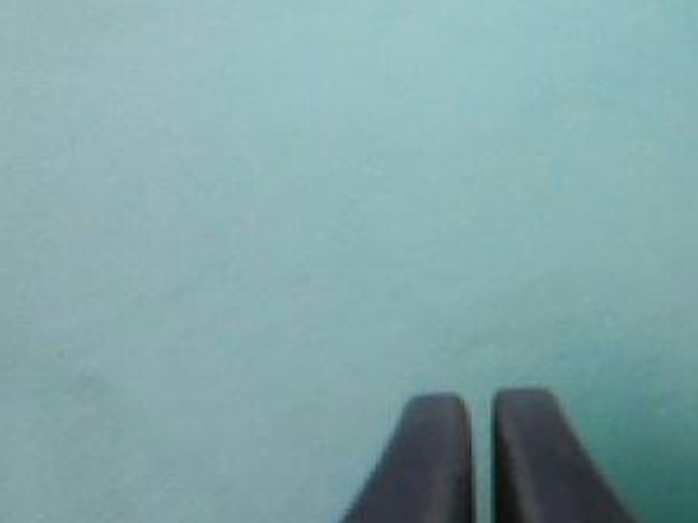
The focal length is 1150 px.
Can you tell how far the spot at (148, 87) is from the camera? A rough figure will do.
Roughly 41 cm from the viewpoint.
Give me the range from the camera to the spot at (96, 190). A rough figure will do.
Depth: 38 cm.
how far is the spot at (264, 374) from the spot at (582, 129) in real life
A rough figure will do.
About 17 cm.
What's the camera depth reading for the spot at (17, 108)? A rough figure will do.
It's roughly 39 cm from the lens.
The spot at (148, 87) to the spot at (29, 159), how far? A rough figure will do.
approx 5 cm
Find the depth of the spot at (29, 159). A rough figure will do.
Somewhere near 38 cm.
how much farther is the spot at (582, 129) compared to the spot at (264, 374)
A rough figure will do.
The spot at (582, 129) sits 8 cm further back.
